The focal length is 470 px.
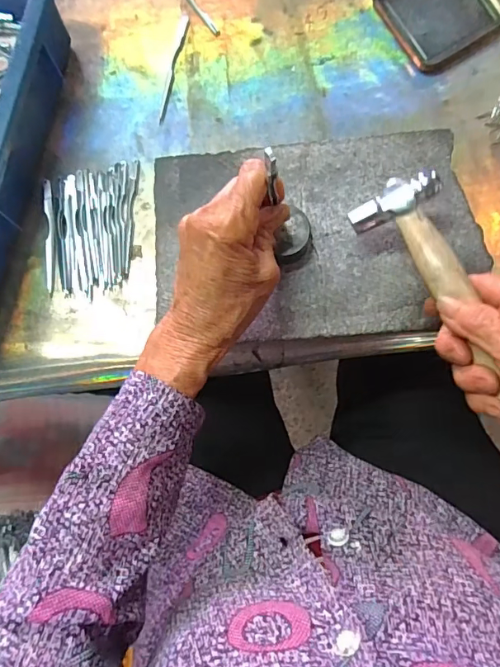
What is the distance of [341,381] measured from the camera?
527 millimetres

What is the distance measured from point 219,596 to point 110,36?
1.649 feet

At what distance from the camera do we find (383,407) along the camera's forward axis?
0.50 m

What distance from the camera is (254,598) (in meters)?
0.26

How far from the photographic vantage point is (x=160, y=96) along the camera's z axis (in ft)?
1.47

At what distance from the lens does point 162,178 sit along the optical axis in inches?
14.41

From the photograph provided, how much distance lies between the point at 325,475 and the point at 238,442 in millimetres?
146

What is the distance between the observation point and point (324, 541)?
29.8cm

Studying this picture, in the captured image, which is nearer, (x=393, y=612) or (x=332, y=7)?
(x=393, y=612)

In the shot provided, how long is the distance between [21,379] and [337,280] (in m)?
0.28

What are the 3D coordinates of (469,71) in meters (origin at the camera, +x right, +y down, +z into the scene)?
(0.202, -0.241, 0.437)

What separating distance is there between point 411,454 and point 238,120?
0.37 m

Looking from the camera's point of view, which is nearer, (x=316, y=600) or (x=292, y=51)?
(x=316, y=600)

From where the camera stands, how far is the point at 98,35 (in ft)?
1.53

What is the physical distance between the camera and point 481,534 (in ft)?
1.17

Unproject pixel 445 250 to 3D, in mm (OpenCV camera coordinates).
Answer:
(125, -53, 301)

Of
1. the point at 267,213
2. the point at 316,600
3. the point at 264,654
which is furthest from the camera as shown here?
the point at 267,213

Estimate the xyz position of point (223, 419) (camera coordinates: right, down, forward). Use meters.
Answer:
(-0.029, 0.094, 0.509)

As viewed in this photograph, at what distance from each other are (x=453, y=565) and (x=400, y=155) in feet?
0.93

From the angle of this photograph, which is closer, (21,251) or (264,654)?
(264,654)

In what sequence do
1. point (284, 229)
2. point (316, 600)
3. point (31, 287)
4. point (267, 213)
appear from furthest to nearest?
point (31, 287), point (284, 229), point (267, 213), point (316, 600)

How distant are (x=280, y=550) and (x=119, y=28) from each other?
49.3 centimetres

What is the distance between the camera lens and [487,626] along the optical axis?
0.23 meters
